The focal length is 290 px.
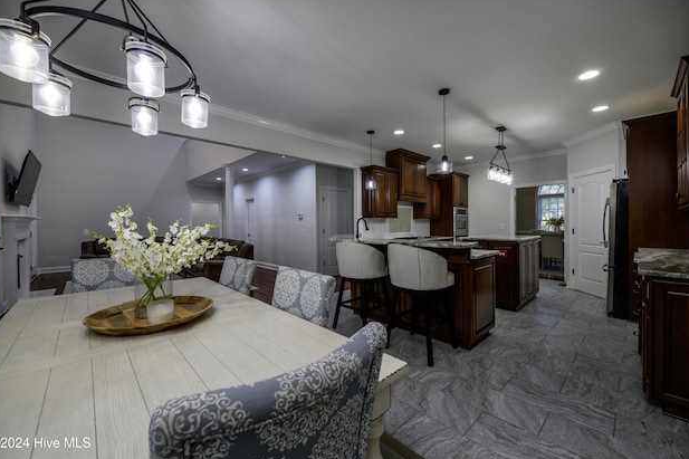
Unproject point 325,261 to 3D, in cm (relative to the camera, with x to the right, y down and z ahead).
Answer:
(-42, 71, 634)

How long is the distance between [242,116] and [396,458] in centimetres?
366

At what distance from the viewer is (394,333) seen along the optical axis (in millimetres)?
3054

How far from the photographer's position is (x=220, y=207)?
10306 millimetres

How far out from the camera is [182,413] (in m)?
0.35

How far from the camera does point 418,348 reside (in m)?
2.67

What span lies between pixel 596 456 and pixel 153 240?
2.44 m

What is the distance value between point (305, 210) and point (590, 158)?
206 inches

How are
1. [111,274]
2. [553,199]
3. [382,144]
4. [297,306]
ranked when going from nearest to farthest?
[297,306] → [111,274] → [382,144] → [553,199]

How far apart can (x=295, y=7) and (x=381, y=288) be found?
280cm

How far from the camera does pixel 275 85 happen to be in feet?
9.34

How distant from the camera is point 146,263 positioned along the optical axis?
1.28 meters

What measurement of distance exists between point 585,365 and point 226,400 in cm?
303

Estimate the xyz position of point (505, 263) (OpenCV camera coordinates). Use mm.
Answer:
(2147, 443, 3802)

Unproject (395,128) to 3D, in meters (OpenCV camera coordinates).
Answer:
(0.76, -1.49, 4.21)

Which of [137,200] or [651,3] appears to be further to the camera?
[137,200]

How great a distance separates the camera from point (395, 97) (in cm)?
316

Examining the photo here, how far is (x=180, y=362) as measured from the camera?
0.98 m

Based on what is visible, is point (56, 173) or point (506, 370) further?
point (56, 173)

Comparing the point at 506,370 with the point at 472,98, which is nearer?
the point at 506,370

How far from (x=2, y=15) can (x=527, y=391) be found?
14.4 ft

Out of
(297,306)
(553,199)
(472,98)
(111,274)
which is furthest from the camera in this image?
(553,199)

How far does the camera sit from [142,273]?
4.23 feet
